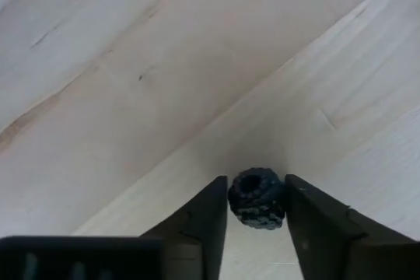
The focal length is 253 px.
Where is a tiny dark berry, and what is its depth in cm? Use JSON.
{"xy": [256, 198], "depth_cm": 9.2}
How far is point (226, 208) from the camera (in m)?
0.103
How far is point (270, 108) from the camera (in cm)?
10.3
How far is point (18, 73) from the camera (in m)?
0.099
